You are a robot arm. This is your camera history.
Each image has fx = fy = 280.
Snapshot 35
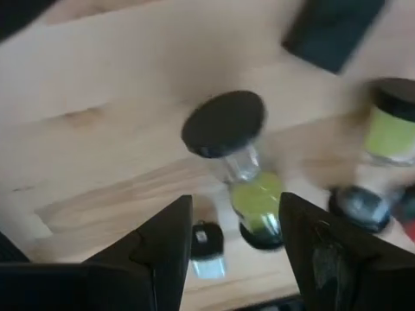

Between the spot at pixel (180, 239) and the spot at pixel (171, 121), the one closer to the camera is the spot at pixel (180, 239).
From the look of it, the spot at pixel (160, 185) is 19.8 cm from the camera.
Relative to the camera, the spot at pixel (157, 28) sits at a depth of 13.7 cm.
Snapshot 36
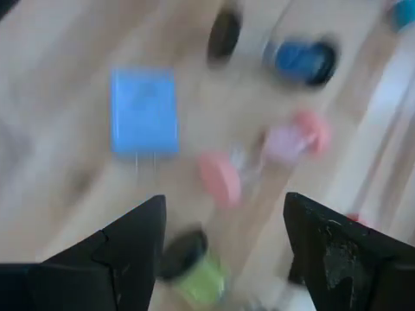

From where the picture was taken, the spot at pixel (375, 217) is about 28.5 cm away.
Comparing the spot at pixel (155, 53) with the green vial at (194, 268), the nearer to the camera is the green vial at (194, 268).
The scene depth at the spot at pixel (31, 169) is 18.5 cm.
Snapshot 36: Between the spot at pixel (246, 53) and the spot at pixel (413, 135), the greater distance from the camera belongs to the spot at pixel (413, 135).
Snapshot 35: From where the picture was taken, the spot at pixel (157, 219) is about 8.1 cm away.
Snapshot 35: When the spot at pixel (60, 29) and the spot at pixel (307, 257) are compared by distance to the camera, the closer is the spot at pixel (307, 257).
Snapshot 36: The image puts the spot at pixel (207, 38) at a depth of 24.2 cm.
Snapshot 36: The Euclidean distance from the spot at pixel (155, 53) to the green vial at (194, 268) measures 16.4 cm.
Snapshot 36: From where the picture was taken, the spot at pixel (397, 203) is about 29.9 cm away.
